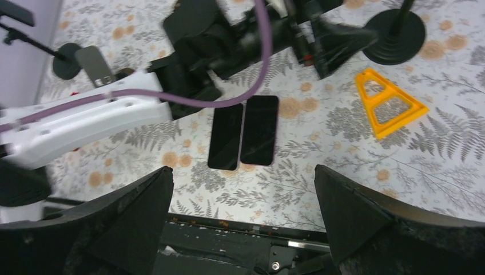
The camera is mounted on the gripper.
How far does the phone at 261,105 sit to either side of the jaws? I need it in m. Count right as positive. 0.035
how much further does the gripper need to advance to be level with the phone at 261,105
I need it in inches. 12.0
